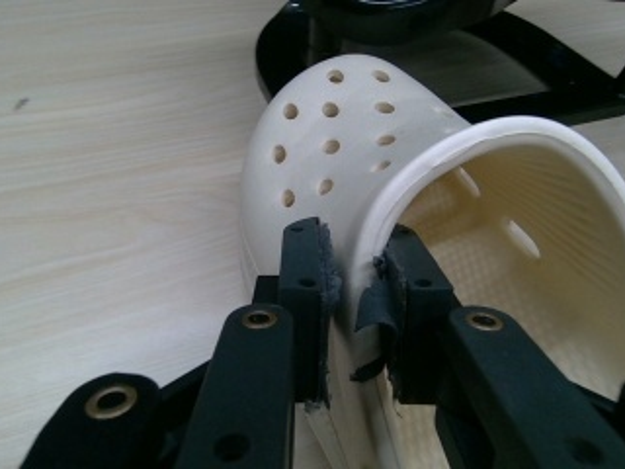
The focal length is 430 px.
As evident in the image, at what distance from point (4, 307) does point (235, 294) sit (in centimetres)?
10.7

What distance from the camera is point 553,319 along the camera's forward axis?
0.165m

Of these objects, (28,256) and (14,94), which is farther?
(14,94)

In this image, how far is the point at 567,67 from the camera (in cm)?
34.5

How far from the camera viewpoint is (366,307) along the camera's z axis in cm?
8.5

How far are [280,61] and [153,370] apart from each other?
0.796 feet

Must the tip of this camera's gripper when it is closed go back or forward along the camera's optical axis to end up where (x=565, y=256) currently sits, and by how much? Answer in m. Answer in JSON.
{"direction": "forward", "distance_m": 0.041}

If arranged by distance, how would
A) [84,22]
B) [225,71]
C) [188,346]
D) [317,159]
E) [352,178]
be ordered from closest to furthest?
1. [352,178]
2. [317,159]
3. [188,346]
4. [225,71]
5. [84,22]

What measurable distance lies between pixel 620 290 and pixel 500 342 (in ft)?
0.307

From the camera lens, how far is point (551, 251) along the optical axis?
0.530ft

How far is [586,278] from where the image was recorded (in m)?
0.146

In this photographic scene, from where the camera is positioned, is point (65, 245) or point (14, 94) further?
point (14, 94)

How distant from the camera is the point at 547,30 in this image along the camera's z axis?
1.370 feet

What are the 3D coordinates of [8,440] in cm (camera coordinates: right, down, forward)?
(-11.7, 8.0, 16.2)

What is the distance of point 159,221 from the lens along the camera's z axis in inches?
9.23

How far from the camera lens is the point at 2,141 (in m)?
0.271

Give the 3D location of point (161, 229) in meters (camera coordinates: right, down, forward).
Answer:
(-0.083, -0.003, 0.231)

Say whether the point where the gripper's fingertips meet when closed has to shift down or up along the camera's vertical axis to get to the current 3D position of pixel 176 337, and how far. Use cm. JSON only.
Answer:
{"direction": "down", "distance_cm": 3.9}

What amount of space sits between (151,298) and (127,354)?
0.029 meters

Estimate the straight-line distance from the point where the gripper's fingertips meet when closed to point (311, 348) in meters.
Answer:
0.038

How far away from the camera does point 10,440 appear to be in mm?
162

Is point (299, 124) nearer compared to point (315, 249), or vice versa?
point (315, 249)

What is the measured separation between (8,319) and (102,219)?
0.067 m

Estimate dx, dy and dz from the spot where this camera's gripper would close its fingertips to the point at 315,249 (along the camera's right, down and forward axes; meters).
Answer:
(-0.008, -0.004, -0.019)

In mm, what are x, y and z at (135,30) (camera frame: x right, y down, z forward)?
(-156, -181, 372)

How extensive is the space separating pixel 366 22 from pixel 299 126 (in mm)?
61

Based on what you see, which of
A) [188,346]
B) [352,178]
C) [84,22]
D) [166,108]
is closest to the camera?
[352,178]
